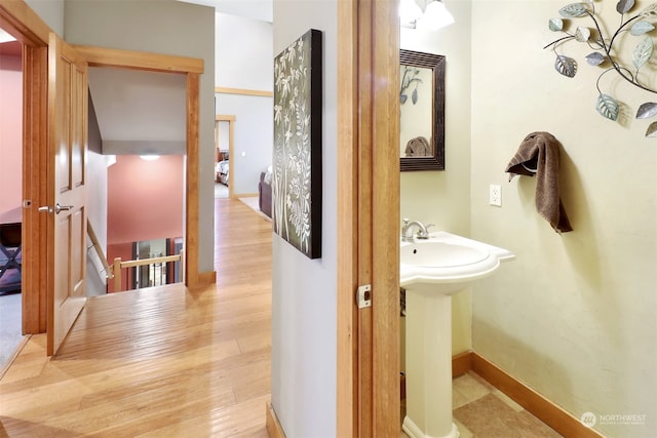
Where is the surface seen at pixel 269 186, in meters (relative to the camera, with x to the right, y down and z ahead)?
(-1.00, -0.55, 6.15)

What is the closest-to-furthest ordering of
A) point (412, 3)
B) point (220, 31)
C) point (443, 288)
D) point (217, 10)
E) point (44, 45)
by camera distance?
point (443, 288), point (412, 3), point (44, 45), point (217, 10), point (220, 31)

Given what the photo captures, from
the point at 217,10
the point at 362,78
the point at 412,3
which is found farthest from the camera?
the point at 217,10

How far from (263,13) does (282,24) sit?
6.93 ft

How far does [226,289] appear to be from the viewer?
3324 millimetres

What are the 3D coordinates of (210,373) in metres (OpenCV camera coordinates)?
(-0.66, 0.87, 2.05)

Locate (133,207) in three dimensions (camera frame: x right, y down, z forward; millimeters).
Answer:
(-3105, -180, 5812)

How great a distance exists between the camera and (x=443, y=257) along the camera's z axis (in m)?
1.79

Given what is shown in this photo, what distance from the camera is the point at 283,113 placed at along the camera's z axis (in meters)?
1.27

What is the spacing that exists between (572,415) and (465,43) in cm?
193

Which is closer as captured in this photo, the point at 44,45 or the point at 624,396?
the point at 624,396

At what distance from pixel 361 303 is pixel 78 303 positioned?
2694mm

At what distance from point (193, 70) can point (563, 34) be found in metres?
2.70

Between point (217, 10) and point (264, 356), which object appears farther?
point (217, 10)

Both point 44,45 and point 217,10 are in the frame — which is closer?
point 44,45

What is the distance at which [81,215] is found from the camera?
2678 millimetres

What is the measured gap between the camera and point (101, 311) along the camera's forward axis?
281 cm

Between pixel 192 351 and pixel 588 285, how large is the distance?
2176mm

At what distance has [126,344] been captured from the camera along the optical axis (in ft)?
7.71

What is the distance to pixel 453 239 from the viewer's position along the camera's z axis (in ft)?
6.09

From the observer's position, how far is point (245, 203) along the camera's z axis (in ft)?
26.6

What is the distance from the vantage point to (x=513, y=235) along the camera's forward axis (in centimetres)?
191

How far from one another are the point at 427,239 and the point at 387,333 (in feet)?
3.32
